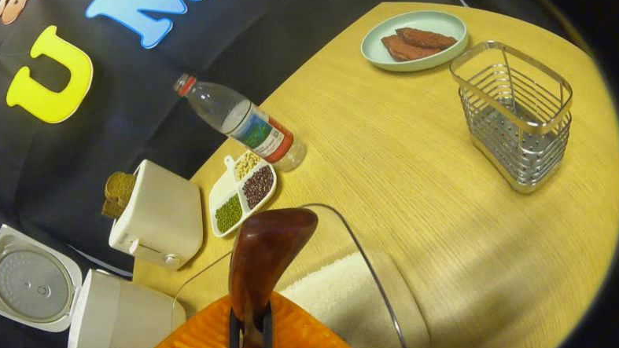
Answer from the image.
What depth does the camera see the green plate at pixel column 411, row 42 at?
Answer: Somewhere near 0.338 m.
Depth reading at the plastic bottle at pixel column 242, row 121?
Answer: Maybe 0.317 m.
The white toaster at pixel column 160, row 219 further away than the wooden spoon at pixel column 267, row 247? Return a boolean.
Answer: True
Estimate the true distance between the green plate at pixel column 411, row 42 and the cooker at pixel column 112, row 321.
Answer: Straight line: 0.643 m.
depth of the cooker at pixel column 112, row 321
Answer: About 0.198 m from the camera.
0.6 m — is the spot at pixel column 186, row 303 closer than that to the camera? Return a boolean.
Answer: True
